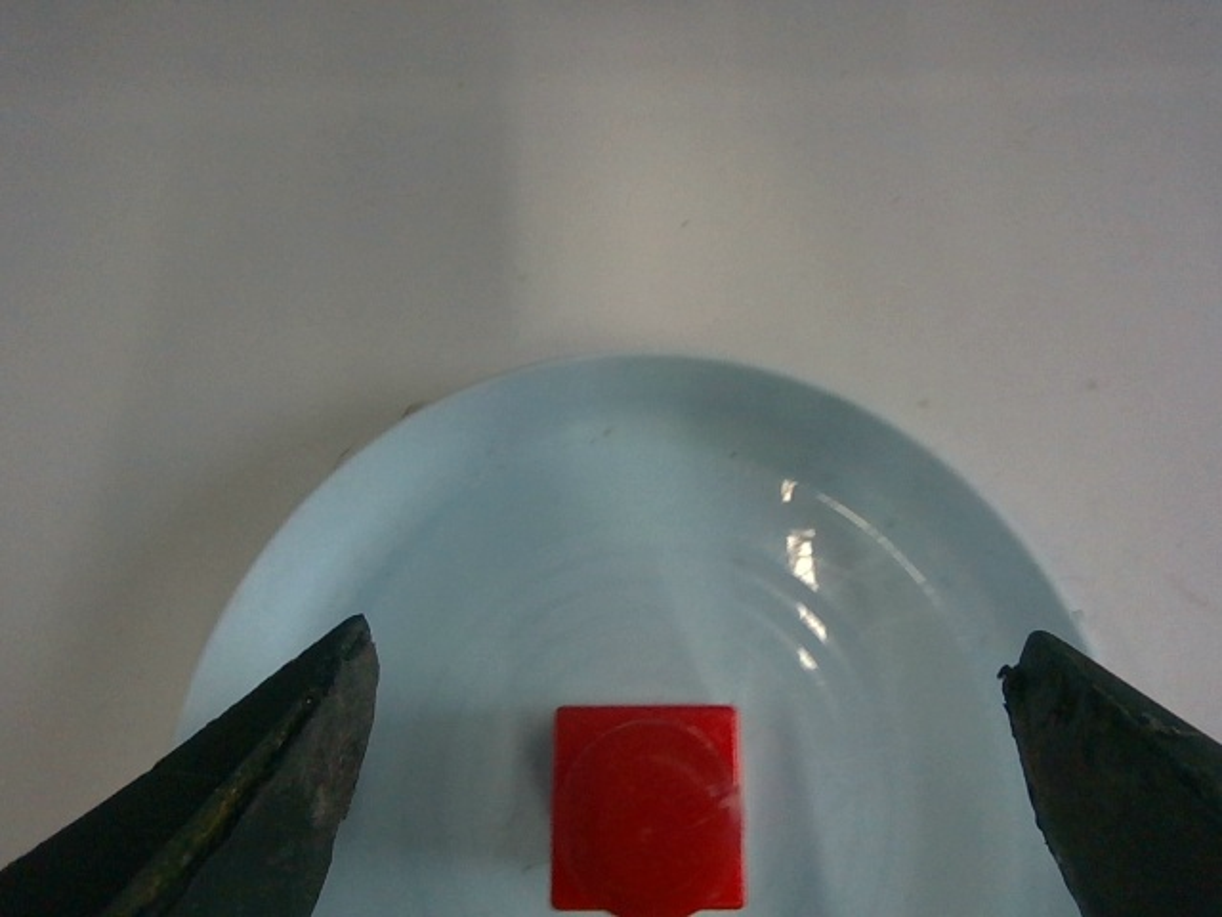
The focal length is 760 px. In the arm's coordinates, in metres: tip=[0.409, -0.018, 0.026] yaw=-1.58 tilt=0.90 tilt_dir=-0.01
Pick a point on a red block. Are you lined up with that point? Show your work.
Red block: pixel (648, 809)
Where the gripper would land if lowered straight down: (670, 693)
Gap right in the image: about -0.006 m
Gap up in the image: about -0.021 m
Image right, in the arm's axes = (cos(yaw), sin(yaw)) = (cos(-1.58), sin(-1.58)) = (-0.009, -1.000)
Image up, in the arm's axes = (-sin(yaw), cos(yaw)) = (1.000, -0.009)
Move = gap right * image right + gap up * image up = -0.006 * (-0.009, -1.000) + (-0.021) * (1.000, -0.009) = (-0.021, 0.006) m
Goal = tip + move = (0.409, -0.018) + (-0.021, 0.006) = (0.388, -0.012) m
Length of the move = sqrt((-0.021)^2 + 0.006^2) = 0.022 m
Lined up (within 0.02 m)? 0.022 >= 0.02, so no
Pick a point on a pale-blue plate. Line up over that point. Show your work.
Pale-blue plate: pixel (631, 497)
Where the gripper would land if lowered straight down: (670, 693)
Gap right in the image: about -0.009 m
Gap up in the image: about 0.044 m
Image right, in the arm's axes = (cos(yaw), sin(yaw)) = (cos(-1.58), sin(-1.58)) = (-0.009, -1.000)
Image up, in the arm's axes = (-sin(yaw), cos(yaw)) = (1.000, -0.009)
Move = gap right * image right + gap up * image up = -0.009 * (-0.009, -1.000) + 0.044 * (1.000, -0.009) = (0.044, 0.009) m
Goal = tip + move = (0.409, -0.018) + (0.044, 0.009) = (0.453, -0.009) m
Length of the move = sqrt(0.044^2 + 0.009^2) = 0.045 m
Lined up already (within 0.02 m)? 0.045 >= 0.02, so no
